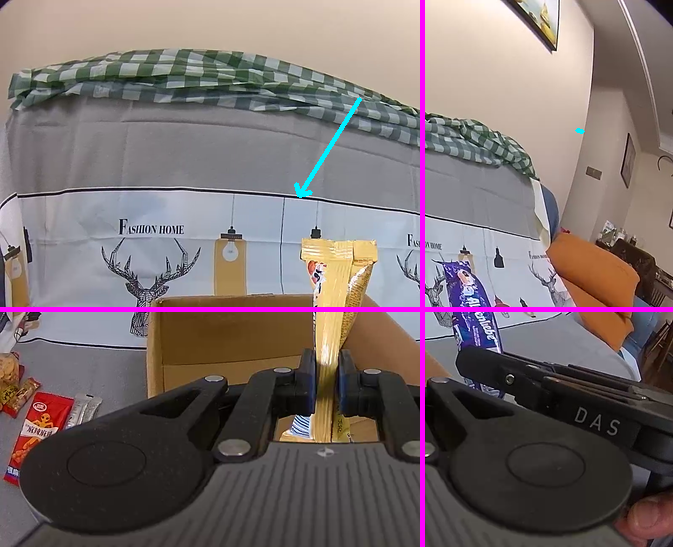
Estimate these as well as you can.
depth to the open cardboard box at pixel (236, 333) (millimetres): 376
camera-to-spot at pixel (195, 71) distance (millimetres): 431
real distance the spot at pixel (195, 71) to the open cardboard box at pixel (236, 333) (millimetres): 461
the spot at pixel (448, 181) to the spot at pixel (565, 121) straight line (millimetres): 1220
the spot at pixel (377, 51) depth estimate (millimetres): 690
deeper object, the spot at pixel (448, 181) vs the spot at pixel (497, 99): spot at pixel (497, 99)
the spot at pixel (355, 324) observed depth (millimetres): 446
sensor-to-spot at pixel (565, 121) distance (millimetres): 1173
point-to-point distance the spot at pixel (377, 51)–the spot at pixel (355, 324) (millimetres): 748
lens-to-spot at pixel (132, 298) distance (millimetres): 470
